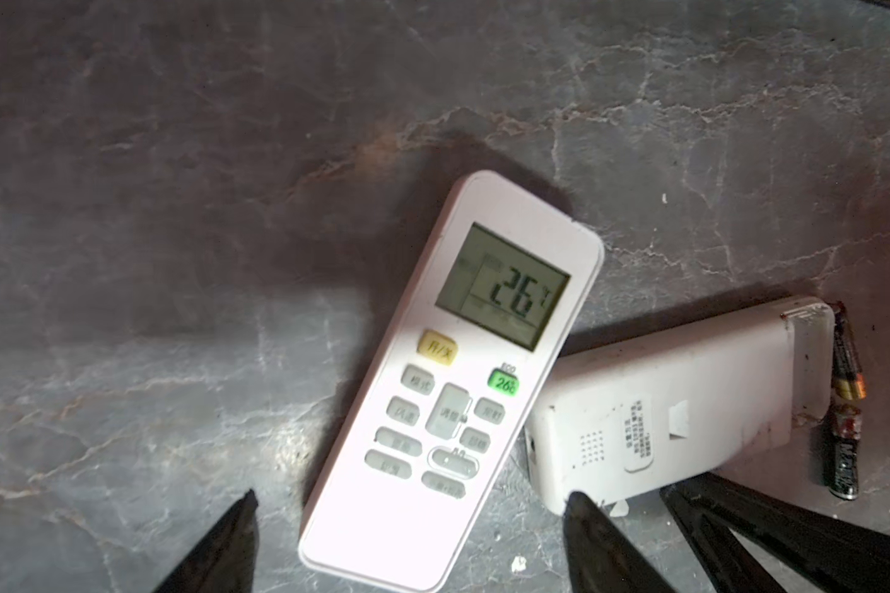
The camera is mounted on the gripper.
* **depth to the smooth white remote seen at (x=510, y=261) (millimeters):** 136
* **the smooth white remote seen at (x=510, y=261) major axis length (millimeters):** 133
